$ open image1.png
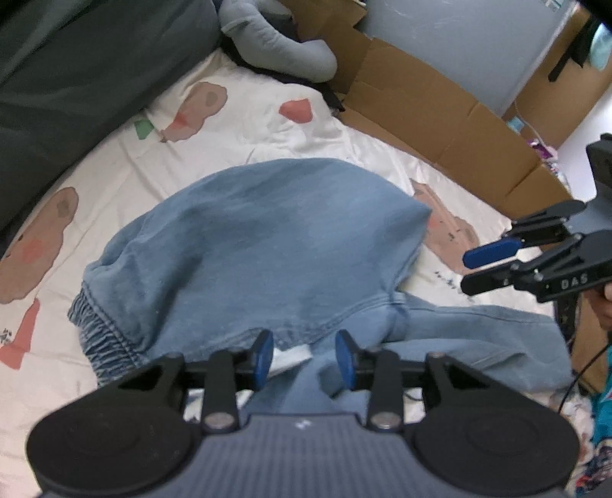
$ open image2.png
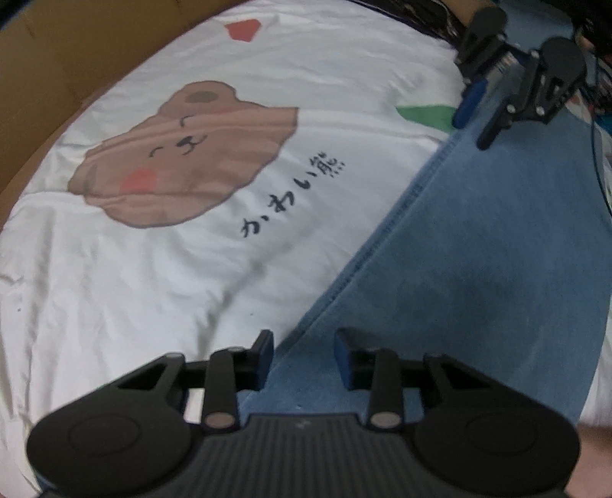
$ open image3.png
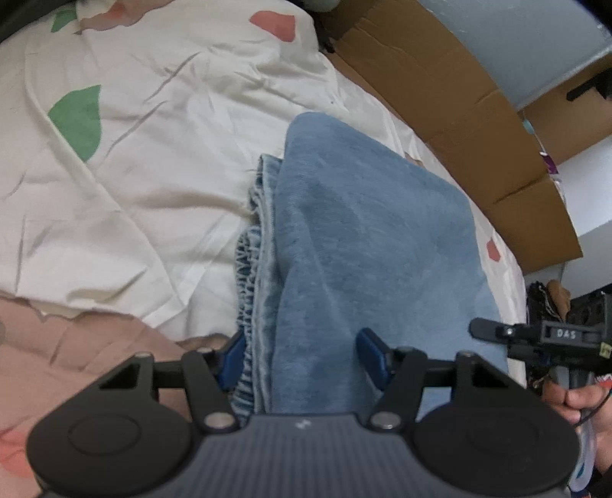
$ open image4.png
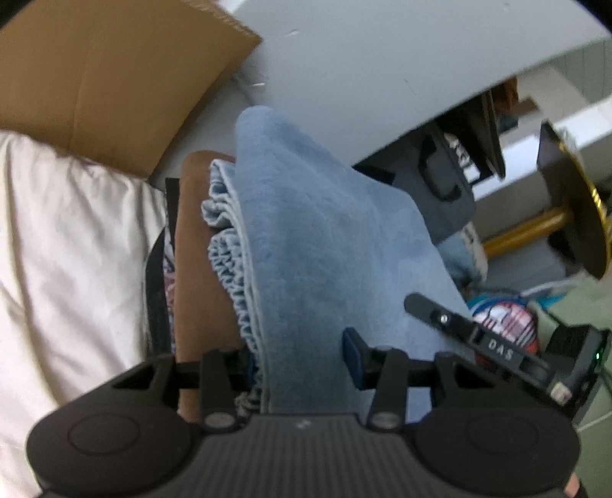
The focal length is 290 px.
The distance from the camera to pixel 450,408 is 6.0 cm.
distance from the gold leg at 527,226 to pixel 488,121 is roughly 64.6 cm
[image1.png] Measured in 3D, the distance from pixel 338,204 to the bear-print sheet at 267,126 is 22.2 cm.
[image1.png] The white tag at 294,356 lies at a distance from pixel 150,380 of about 16.1 cm.
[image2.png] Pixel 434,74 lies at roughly 22.4 cm from the camera.
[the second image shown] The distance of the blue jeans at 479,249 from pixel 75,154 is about 42.1 cm.
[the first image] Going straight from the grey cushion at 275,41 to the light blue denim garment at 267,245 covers 43.7 cm.
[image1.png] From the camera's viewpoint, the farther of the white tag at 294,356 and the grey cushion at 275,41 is the grey cushion.
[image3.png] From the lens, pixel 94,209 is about 13.2 cm away.
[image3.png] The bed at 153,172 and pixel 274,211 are 9.6 cm apart.
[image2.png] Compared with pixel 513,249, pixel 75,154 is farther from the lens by 6.4 cm.
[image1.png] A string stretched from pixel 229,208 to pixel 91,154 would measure 30.3 cm.
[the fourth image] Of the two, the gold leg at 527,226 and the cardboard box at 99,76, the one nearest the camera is the cardboard box.
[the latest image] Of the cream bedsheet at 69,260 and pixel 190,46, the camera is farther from the cream bedsheet at 69,260.
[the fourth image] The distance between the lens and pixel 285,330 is 12.0 cm.
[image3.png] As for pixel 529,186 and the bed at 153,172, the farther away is pixel 529,186.
